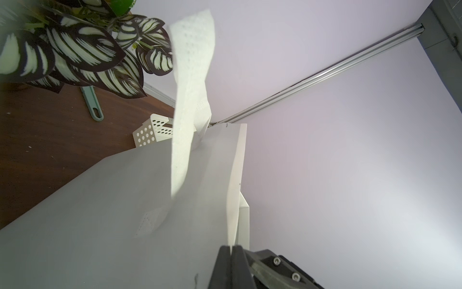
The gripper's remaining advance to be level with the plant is 4 in.
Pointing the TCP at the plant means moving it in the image up.
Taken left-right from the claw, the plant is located 6 in to the left.
